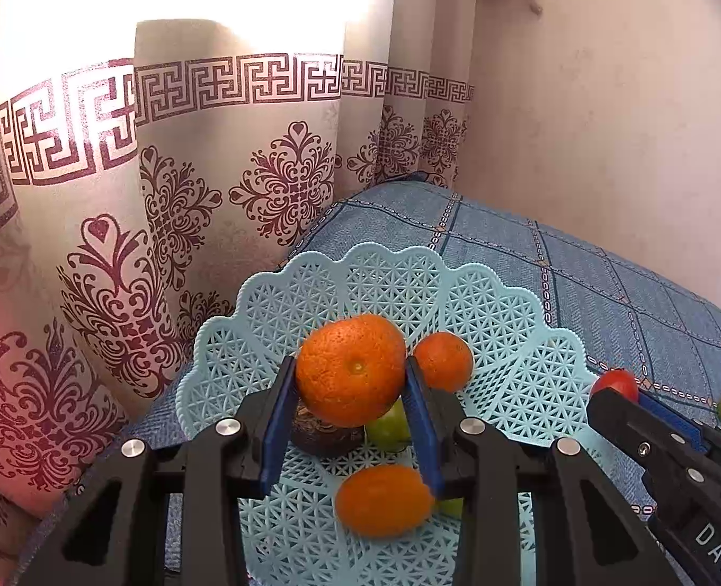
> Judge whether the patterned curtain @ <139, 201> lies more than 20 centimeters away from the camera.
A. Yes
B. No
B. No
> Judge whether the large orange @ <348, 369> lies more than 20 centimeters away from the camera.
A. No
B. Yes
A. No
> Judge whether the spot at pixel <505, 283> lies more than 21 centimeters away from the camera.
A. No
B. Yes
B. Yes
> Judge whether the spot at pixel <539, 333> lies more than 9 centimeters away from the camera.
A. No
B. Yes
B. Yes
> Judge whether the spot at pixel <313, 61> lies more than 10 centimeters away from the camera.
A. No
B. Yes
B. Yes
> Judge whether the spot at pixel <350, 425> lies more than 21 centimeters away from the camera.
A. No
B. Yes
A. No
